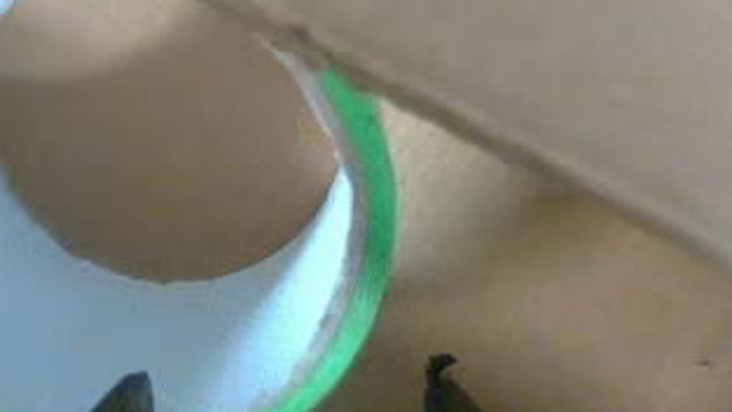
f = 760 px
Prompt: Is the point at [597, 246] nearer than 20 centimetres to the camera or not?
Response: yes

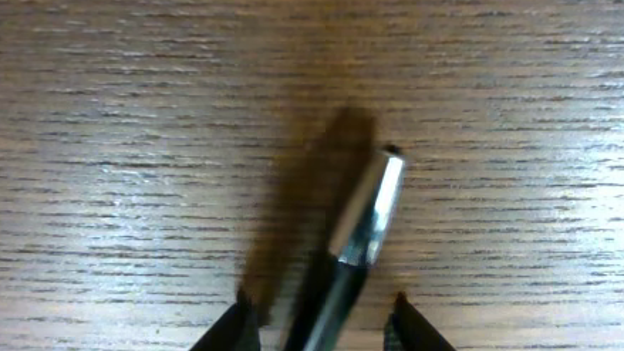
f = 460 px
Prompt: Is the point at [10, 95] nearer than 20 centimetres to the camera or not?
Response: yes

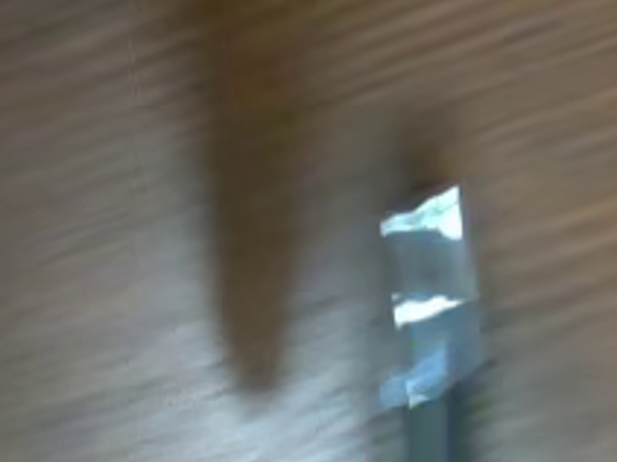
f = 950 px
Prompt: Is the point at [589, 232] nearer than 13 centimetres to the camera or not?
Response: yes

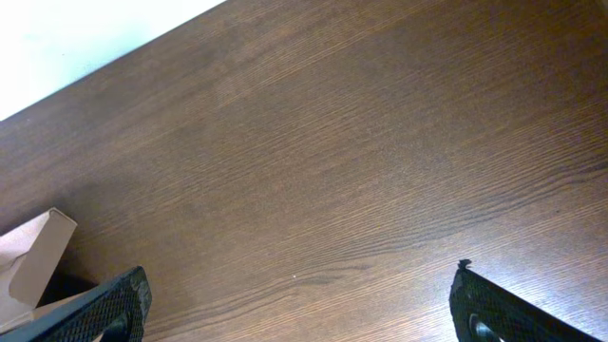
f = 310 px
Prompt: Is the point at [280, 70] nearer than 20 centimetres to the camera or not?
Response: no

